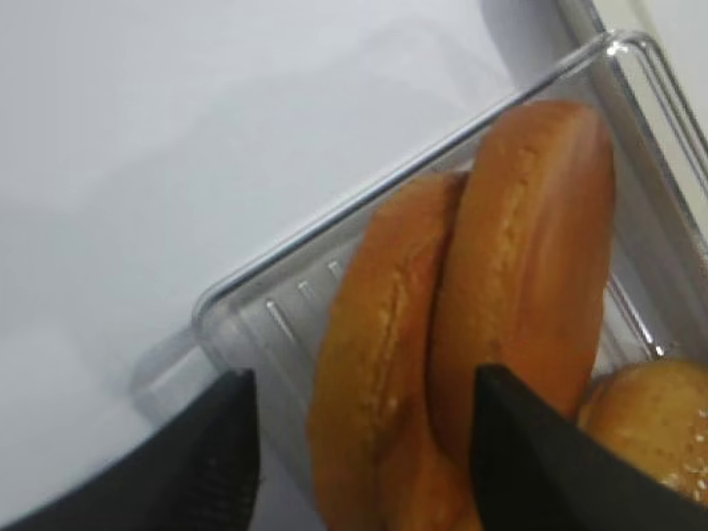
The fingertips would draw level with the tray at (x=694, y=292) after a forward move of nine centimetres.
The lateral offset of the tray at (x=694, y=292) from the gripper fingertips is ten centimetres to the right.
